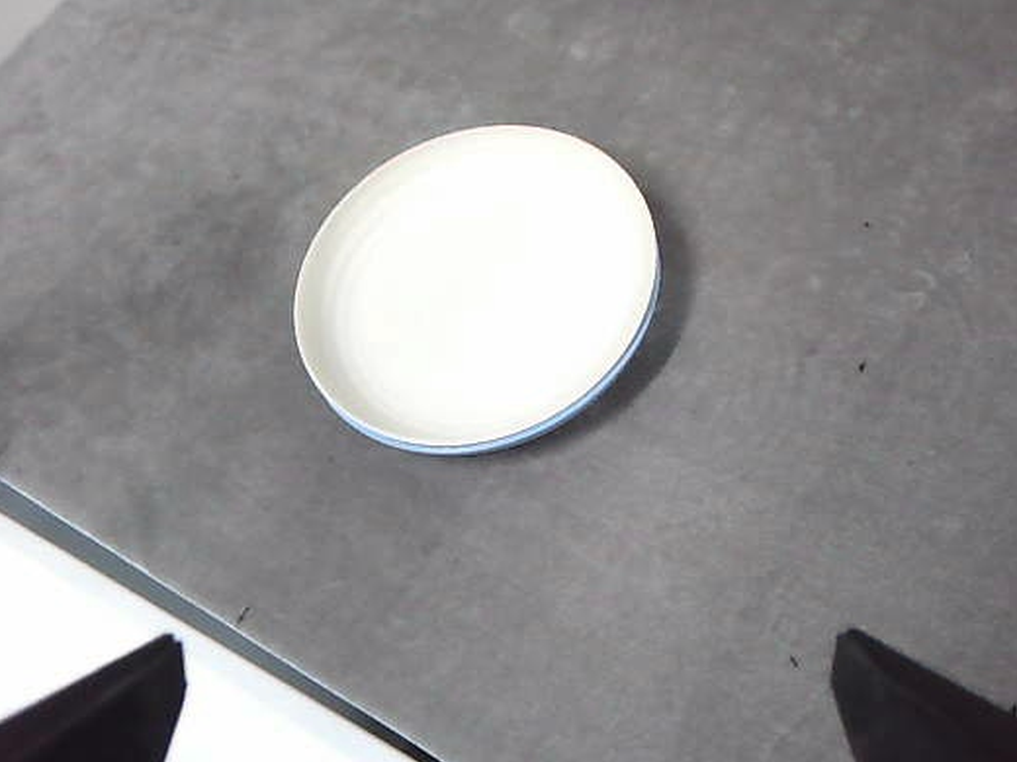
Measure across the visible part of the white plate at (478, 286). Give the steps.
Actual span: about 20.3 cm
Opposite edges: (310, 374), (646, 206)
Span in the image = sqrt((646 - 310)^2 + (374 - 206)^2) = 376 px
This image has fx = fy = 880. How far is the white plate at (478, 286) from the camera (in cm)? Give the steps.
Distance = focal length * actual span / span in the image = 880 * 20.3 / 376 = 47.5 cm
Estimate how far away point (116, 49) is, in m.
0.73
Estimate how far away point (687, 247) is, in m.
0.48
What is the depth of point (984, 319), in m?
0.42
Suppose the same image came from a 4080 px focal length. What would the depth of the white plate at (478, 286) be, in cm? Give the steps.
Distance = focal length * actual span / span in the image = 4080 * 20.3 / 376 = 220.3 cm
